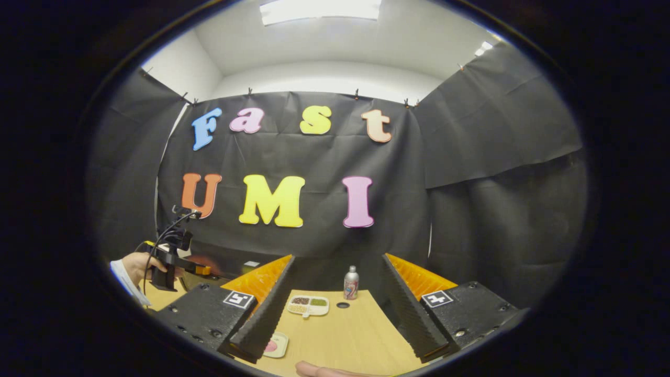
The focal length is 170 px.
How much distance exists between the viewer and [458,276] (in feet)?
1.874

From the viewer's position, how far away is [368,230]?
0.887m

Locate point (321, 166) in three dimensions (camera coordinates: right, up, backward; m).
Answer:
(-0.078, 0.158, -0.917)

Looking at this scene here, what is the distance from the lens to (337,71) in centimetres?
118.6

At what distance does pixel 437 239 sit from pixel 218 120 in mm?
1637

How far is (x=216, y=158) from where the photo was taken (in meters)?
0.831

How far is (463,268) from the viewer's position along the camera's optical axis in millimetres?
561

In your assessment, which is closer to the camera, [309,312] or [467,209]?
[309,312]

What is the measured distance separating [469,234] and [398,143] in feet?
2.419

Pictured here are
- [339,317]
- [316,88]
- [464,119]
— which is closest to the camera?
[339,317]

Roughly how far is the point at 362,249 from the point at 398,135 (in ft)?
2.712

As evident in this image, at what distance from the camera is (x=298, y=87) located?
3.567 ft

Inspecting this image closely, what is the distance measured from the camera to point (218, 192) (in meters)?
0.797

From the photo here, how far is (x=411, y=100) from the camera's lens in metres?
1.137

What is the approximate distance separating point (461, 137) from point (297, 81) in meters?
1.307

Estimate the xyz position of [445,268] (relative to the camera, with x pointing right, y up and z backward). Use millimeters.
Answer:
(595, -474, -684)

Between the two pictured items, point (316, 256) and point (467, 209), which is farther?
point (316, 256)
